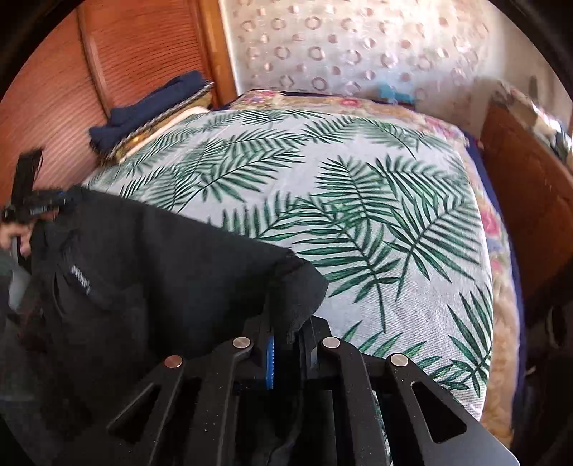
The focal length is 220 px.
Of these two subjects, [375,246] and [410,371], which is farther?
[375,246]

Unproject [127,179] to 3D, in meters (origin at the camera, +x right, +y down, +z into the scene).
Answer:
(-0.225, -0.090, 0.246)

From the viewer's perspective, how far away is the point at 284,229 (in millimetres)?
165

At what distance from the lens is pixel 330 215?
0.169m

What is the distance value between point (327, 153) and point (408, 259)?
0.142 metres

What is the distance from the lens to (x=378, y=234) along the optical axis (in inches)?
6.10

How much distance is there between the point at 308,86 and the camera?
1637 millimetres

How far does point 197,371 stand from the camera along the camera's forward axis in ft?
0.208

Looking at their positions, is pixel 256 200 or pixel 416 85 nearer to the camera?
pixel 256 200

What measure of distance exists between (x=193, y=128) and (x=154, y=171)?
12.7 centimetres

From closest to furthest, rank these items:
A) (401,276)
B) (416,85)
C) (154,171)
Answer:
(401,276), (154,171), (416,85)

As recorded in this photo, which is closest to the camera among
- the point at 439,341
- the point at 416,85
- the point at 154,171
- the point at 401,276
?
the point at 439,341

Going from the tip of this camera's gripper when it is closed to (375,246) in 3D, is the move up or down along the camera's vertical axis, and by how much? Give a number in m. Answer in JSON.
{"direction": "up", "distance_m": 0.034}

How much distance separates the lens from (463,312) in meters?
0.111

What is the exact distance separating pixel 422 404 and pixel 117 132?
0.496 meters

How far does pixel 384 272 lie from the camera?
0.447 ft

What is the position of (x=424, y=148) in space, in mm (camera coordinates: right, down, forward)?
(176, -122, 225)

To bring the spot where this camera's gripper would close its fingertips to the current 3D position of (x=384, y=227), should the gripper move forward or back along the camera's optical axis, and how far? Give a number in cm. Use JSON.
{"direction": "forward", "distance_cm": 2.9}

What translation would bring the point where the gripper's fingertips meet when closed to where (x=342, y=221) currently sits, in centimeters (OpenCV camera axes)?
(4.1, -5.3, 3.6)

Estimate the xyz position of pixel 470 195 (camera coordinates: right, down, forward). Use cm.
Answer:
(19.6, -5.1, 17.2)

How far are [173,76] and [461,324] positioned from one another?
1375 mm

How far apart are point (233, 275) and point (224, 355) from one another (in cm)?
6.0

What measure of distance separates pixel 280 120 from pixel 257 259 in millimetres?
245

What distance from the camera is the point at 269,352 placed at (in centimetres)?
7.5

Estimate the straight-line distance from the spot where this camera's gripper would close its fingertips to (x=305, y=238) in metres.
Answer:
0.051

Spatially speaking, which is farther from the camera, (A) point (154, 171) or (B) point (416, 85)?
(B) point (416, 85)

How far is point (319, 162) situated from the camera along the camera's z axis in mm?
214
